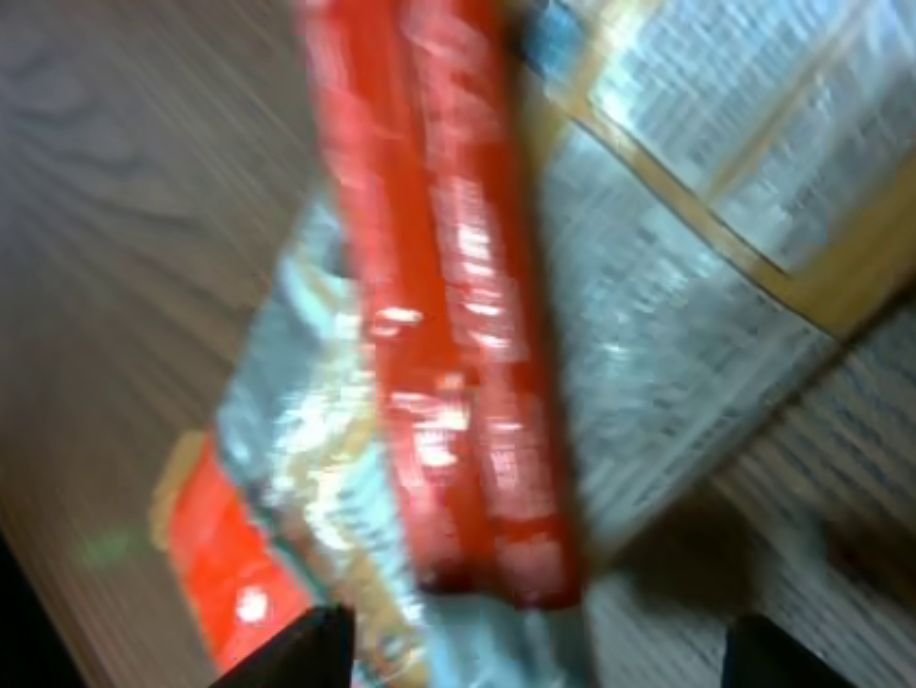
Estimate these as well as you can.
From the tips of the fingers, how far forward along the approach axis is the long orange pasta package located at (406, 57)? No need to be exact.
Approx. 2 cm
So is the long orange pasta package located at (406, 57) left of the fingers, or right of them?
Left
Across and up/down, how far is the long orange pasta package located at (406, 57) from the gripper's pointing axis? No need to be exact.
Left by 2 cm, then up by 7 cm
